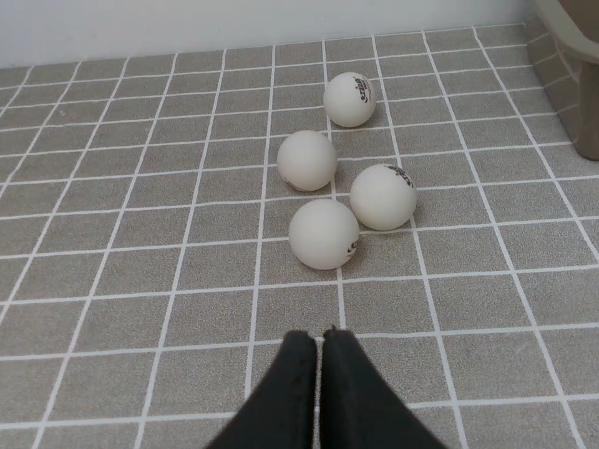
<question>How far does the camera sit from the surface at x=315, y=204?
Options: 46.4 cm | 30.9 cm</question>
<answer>30.9 cm</answer>
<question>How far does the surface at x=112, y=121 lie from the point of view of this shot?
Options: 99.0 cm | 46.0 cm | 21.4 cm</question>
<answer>46.0 cm</answer>
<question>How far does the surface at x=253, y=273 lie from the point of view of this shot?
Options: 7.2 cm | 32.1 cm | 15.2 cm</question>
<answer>32.1 cm</answer>
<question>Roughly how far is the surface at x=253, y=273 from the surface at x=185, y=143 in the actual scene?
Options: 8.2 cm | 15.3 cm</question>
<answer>15.3 cm</answer>
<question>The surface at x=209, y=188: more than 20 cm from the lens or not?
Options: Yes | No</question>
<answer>Yes</answer>
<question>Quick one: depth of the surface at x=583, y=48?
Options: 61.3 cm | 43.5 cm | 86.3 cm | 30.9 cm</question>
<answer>30.9 cm</answer>
